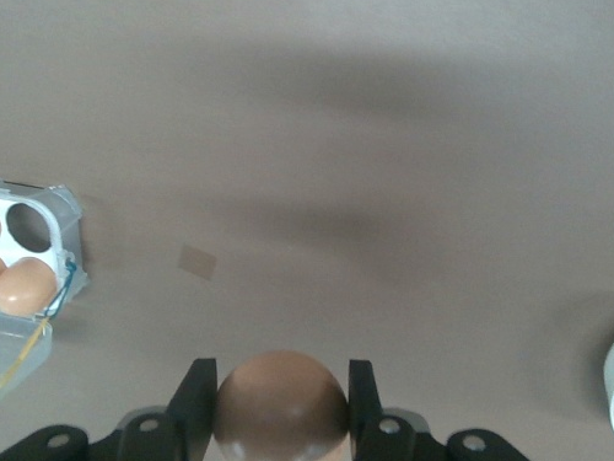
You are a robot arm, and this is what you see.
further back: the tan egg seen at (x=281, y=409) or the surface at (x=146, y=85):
the surface at (x=146, y=85)
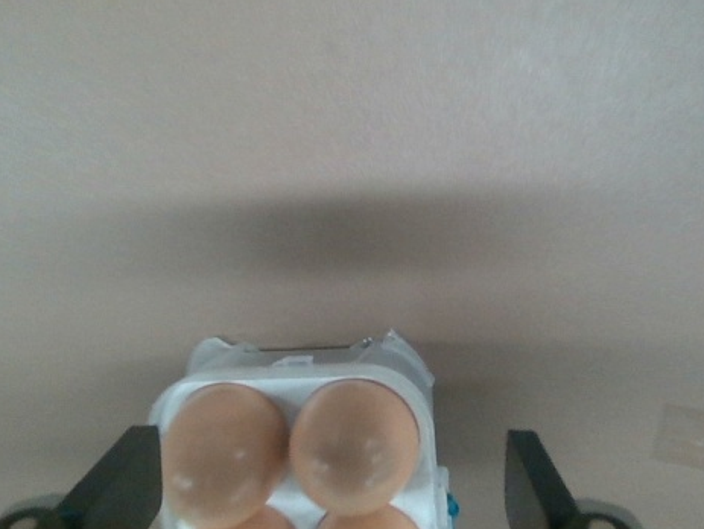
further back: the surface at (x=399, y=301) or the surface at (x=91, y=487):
the surface at (x=399, y=301)
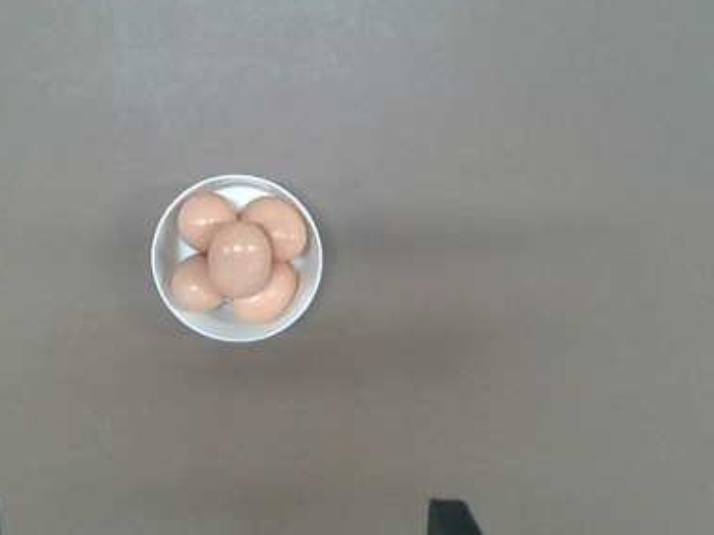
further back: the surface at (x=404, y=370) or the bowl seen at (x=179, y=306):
the surface at (x=404, y=370)
